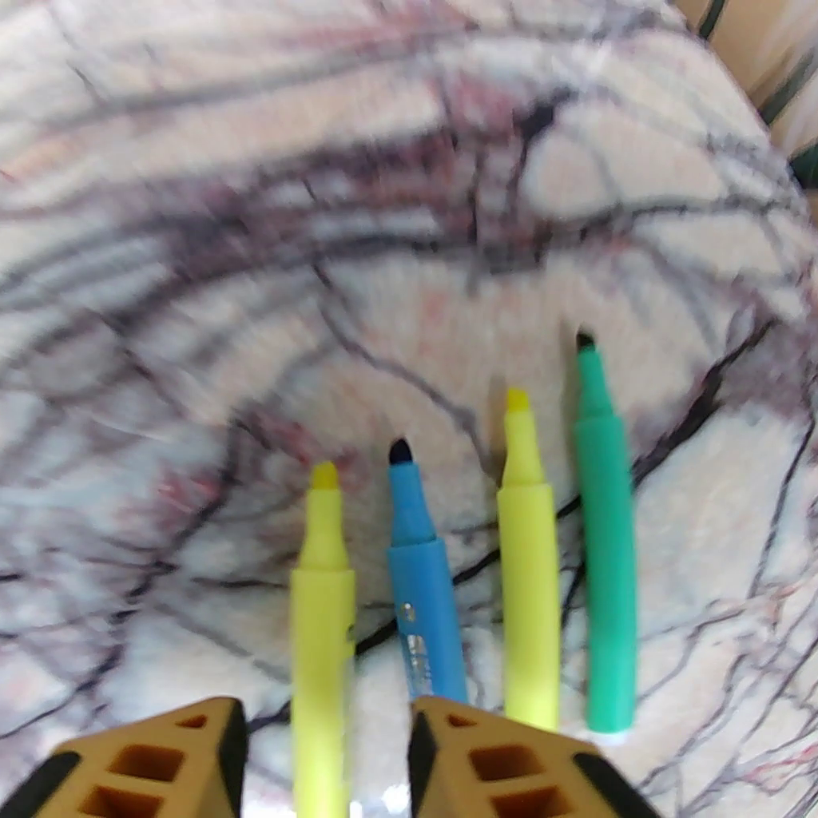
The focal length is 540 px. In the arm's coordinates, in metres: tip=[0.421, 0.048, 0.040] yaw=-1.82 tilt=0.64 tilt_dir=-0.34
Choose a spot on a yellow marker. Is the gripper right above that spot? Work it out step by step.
Yellow marker: at (528, 543)
Where the gripper would land: (332, 642)
Gap right in the picture ≈ 0.049 m
Gap up in the picture ≈ 0.021 m
Picture right, in the arm's axes = (cos(yaw), sin(yaw)) = (cos(-1.82), sin(-1.82)) = (-0.247, -0.969)
Picture up, in the arm's axes = (-sin(yaw), cos(yaw)) = (0.969, -0.247)
Move = gap right * picture right + gap up * picture up = 0.049 * (-0.247, -0.969) + 0.021 * (0.969, -0.247) = (0.008, -0.053) m
Goal = tip + move = (0.421, 0.048) + (0.008, -0.053) = (0.429, -0.005) m
Length of the move = sqrt(0.008^2 + (-0.053)^2) = 0.054 m
Lined up (within 0.02 m)? 0.054 >= 0.02, so no
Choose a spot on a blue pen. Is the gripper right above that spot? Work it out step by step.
Blue pen: at (418, 561)
Where the gripper would land: (332, 642)
Gap right in the picture ≈ 0.021 m
Gap up in the picture ≈ 0.019 m
Picture right, in the arm's axes = (cos(yaw), sin(yaw)) = (cos(-1.82), sin(-1.82)) = (-0.247, -0.969)
Picture up, in the arm's axes = (-sin(yaw), cos(yaw)) = (0.969, -0.247)
Move = gap right * picture right + gap up * picture up = 0.021 * (-0.247, -0.969) + 0.019 * (0.969, -0.247) = (0.013, -0.025) m
Goal = tip + move = (0.421, 0.048) + (0.013, -0.025) = (0.434, 0.023) m
Length of the move = sqrt(0.013^2 + (-0.025)^2) = 0.028 m
Lined up (within 0.02 m)? 0.028 >= 0.02, so no
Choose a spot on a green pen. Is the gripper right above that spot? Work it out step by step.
Green pen: at (606, 481)
Where the gripper would land: (332, 642)
Gap right in the picture ≈ 0.075 m
Gap up in the picture ≈ 0.035 m
Picture right, in the arm's axes = (cos(yaw), sin(yaw)) = (cos(-1.82), sin(-1.82)) = (-0.247, -0.969)
Picture up, in the arm's axes = (-sin(yaw), cos(yaw)) = (0.969, -0.247)
Move = gap right * picture right + gap up * picture up = 0.075 * (-0.247, -0.969) + 0.035 * (0.969, -0.247) = (0.015, -0.081) m
Goal = tip + move = (0.421, 0.048) + (0.015, -0.081) = (0.436, -0.033) m
Length of the move = sqrt(0.015^2 + (-0.081)^2) = 0.082 m
Lined up (within 0.02 m)? 0.082 >= 0.02, so no
